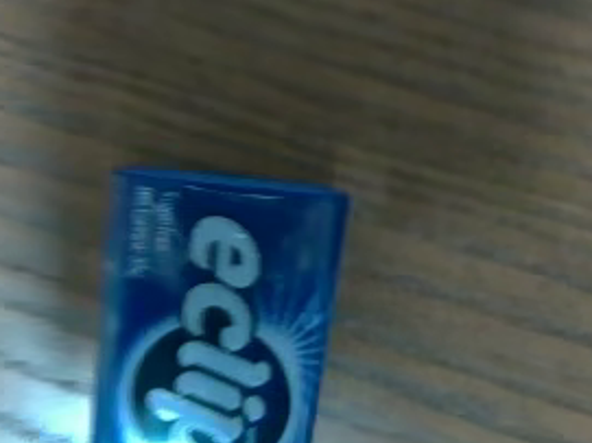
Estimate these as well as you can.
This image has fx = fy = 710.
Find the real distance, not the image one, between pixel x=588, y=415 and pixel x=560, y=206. 4.2 centimeters
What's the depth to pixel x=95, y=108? 13.0 centimeters
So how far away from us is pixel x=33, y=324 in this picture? 13.3 centimeters
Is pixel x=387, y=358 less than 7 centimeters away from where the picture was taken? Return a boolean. false
